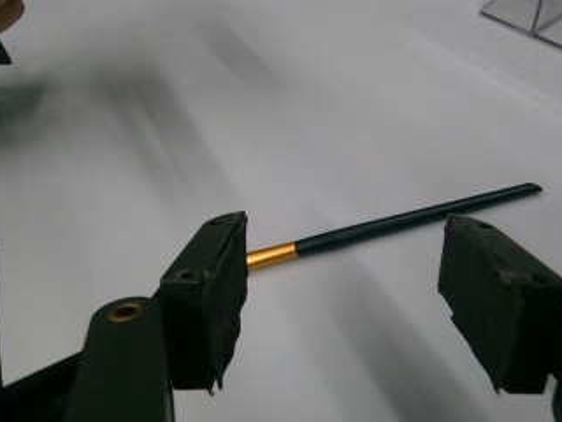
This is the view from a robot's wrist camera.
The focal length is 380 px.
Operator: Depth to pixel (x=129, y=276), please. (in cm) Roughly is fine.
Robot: 20
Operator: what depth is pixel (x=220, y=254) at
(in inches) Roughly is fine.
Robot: 3
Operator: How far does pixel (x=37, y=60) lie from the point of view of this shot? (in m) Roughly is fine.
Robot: 0.38
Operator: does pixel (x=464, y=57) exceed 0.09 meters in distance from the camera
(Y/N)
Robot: Y
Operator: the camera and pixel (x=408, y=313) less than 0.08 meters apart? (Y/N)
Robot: N
